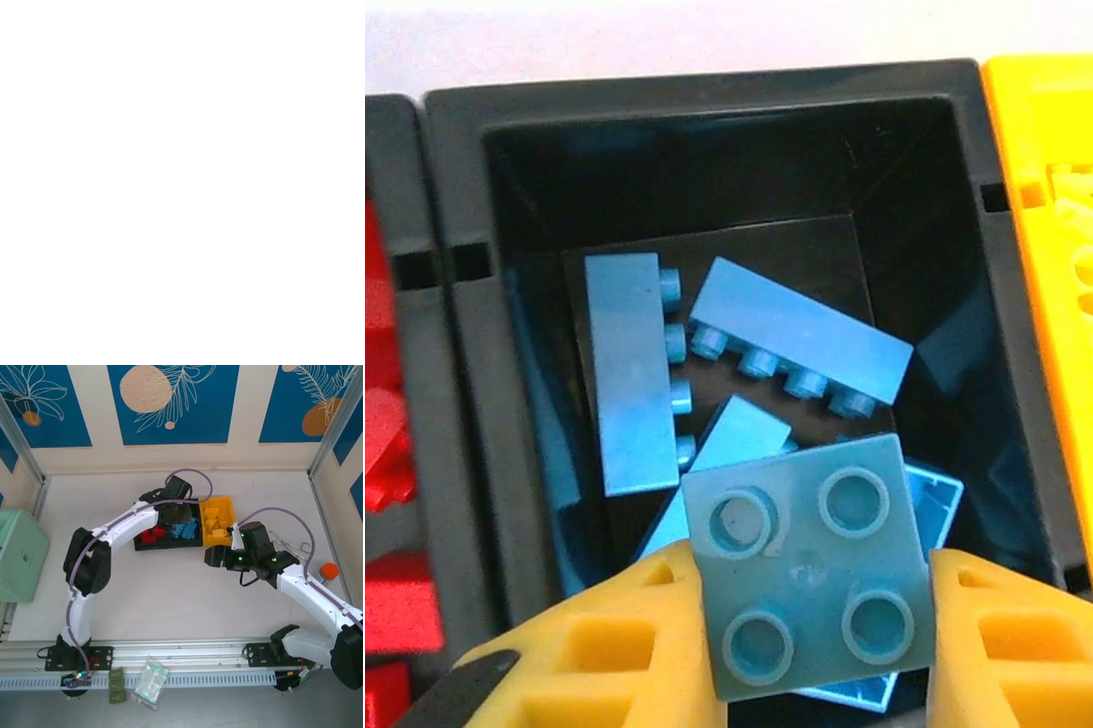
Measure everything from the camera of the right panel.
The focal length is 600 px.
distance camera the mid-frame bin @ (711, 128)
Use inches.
5.1 inches
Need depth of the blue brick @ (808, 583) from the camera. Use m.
0.080 metres
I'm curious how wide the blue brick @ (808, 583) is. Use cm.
3.0 centimetres
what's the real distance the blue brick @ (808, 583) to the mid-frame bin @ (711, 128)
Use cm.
9.8 centimetres
